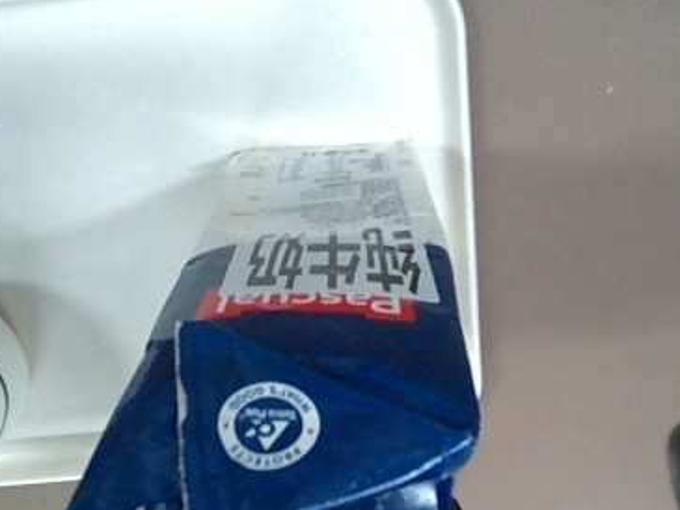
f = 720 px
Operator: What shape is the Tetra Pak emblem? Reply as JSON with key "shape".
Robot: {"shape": "circle"}
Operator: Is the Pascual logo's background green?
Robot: No, it's red.
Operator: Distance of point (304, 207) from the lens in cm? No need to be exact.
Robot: 23 cm
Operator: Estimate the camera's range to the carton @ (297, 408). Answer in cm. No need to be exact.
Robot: 13 cm
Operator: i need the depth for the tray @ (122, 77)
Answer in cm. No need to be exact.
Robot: 28 cm
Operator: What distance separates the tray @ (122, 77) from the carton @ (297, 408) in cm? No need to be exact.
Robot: 19 cm
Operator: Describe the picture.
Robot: A blue Pascual milk carton with a white label in Chinese is seen upside down in front of a white tray on a brownish surface.
